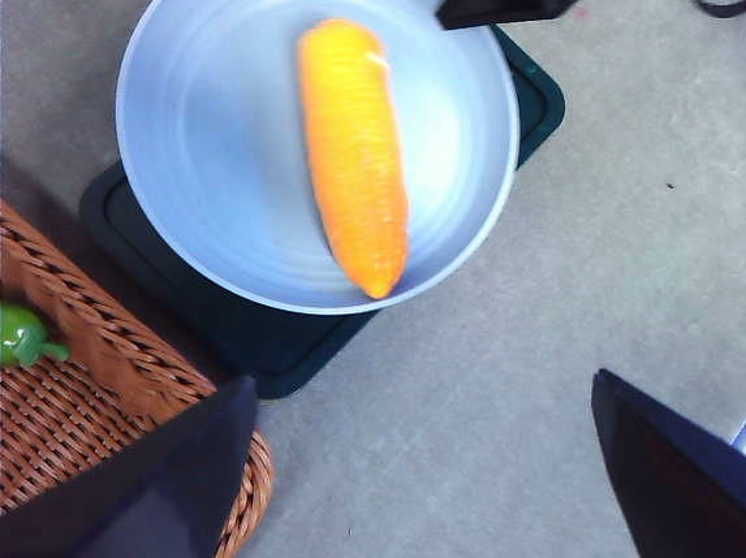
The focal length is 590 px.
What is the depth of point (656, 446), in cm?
9.2
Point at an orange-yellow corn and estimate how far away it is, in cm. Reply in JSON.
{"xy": [353, 152], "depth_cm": 29.4}
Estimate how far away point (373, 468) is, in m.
0.327
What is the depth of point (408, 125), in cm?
33.9
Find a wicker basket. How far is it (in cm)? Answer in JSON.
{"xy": [65, 416], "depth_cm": 29.9}
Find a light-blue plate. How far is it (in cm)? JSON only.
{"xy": [197, 116], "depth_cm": 32.5}
